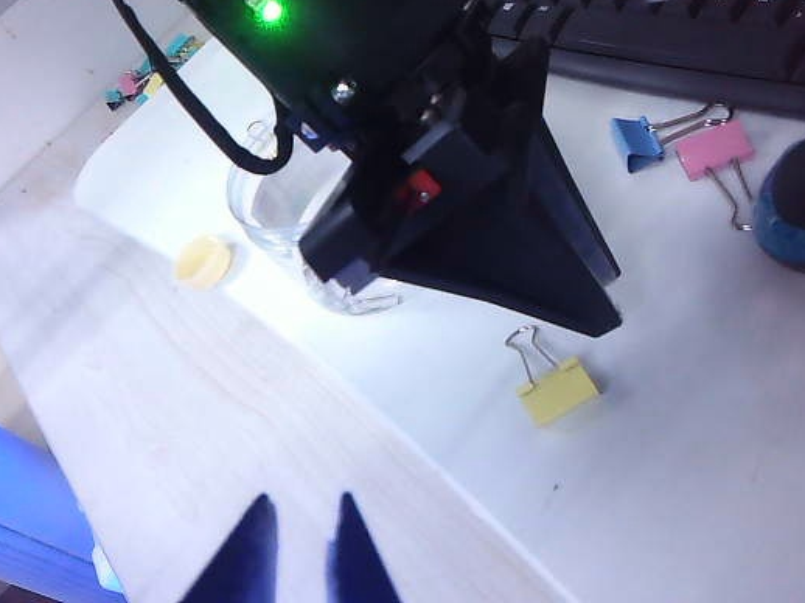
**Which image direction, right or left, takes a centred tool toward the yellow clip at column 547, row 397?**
right

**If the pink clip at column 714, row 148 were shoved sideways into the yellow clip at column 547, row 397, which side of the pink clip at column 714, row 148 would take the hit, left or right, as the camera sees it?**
left

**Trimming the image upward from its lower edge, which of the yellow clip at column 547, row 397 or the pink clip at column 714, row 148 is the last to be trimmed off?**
the pink clip

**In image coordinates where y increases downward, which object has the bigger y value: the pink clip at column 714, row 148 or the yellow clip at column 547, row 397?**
the yellow clip

